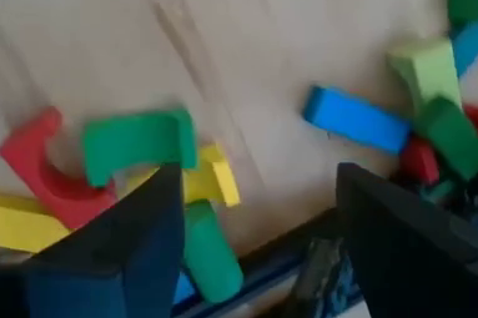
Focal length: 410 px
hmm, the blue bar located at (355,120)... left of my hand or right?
Right
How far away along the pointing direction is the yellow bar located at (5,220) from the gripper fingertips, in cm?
About 10cm
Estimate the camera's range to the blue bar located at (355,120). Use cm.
About 27cm
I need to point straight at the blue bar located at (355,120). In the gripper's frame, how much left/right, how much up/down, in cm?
7cm to the right, 4cm down
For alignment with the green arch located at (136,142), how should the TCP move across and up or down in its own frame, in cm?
7cm to the left, 4cm down
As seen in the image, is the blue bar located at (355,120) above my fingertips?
Yes
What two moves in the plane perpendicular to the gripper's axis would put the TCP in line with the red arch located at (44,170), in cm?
12cm to the left, 5cm down
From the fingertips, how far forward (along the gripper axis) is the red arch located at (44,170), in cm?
About 10cm
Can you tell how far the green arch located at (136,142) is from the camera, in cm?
About 23cm
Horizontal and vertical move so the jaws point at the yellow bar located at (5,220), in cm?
14cm to the left, 8cm down
